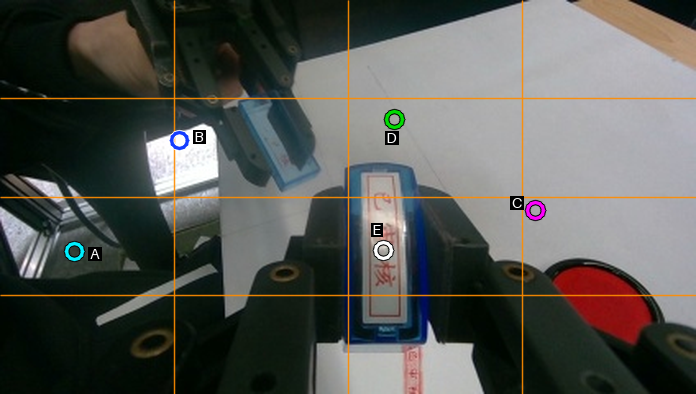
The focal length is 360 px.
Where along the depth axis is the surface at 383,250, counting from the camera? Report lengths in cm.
8.4 centimetres.

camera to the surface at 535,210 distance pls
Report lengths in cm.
28.7 centimetres.

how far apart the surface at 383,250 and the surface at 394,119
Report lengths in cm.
31.5 centimetres.

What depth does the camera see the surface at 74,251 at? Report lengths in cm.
123.1 centimetres.

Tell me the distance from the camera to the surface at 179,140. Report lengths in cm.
152.2 centimetres.

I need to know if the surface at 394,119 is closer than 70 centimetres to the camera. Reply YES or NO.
YES.

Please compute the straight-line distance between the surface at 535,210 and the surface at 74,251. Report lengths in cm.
146.2 centimetres.

